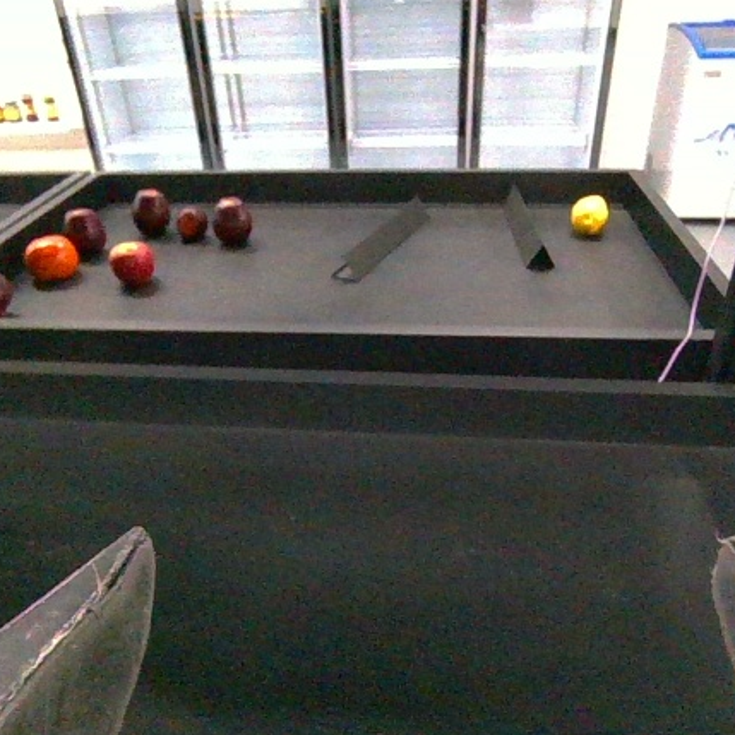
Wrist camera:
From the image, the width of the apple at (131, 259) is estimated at 7.2 centimeters.
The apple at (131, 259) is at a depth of 112.6 centimeters.
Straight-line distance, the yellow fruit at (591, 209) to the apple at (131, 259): 82.6 centimeters.
